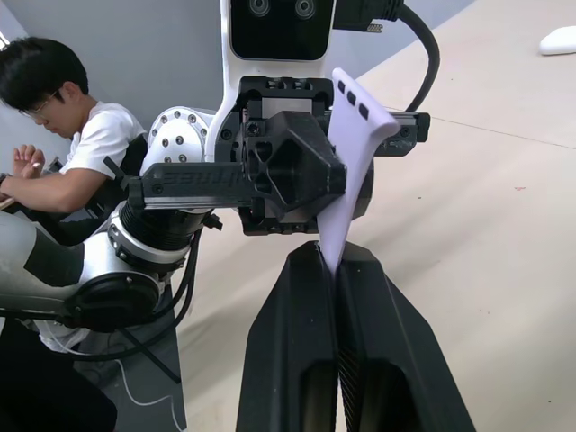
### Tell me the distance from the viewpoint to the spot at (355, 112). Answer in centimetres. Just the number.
7.0

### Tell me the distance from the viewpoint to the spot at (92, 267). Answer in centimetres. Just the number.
27.0

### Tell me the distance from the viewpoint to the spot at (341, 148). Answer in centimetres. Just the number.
7.6

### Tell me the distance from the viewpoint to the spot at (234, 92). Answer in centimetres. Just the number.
15.8

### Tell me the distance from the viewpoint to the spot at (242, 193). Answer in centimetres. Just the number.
14.5

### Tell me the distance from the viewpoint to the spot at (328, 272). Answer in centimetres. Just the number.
7.5

